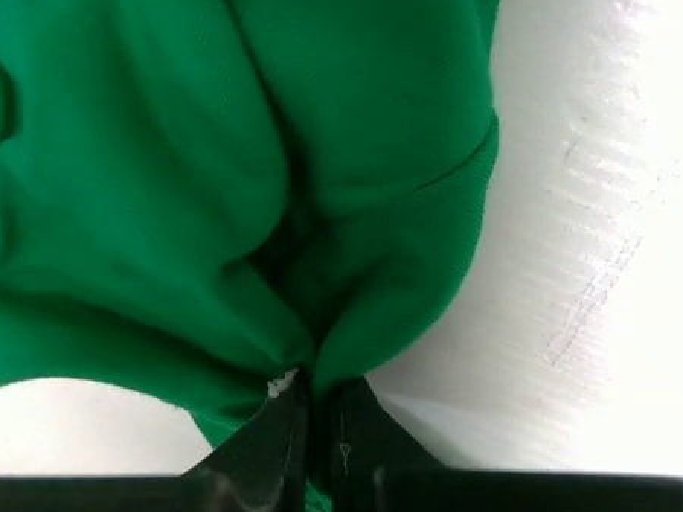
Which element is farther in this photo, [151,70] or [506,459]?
[506,459]

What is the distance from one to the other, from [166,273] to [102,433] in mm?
96

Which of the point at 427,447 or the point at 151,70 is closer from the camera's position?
the point at 151,70

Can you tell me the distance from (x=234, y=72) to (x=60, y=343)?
7.6cm

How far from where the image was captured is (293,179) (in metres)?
0.117

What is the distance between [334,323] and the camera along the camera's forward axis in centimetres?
12.3

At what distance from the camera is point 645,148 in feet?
0.353

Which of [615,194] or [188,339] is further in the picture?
[188,339]

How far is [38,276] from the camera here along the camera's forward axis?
137 mm

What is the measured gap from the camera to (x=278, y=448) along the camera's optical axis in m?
0.088

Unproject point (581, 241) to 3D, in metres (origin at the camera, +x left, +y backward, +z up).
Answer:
(-0.047, -0.118, 0.003)

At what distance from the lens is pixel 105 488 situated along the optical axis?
3.3 centimetres

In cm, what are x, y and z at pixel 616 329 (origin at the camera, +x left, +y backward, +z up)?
(-5.6, -12.3, -1.5)

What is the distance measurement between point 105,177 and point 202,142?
0.020 m

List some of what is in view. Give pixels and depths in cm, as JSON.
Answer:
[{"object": "green t-shirt", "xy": [211, 139], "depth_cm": 11.0}]

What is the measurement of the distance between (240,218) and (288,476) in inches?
2.10

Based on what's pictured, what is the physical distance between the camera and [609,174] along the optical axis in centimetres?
11.1

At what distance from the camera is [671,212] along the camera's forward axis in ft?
0.364
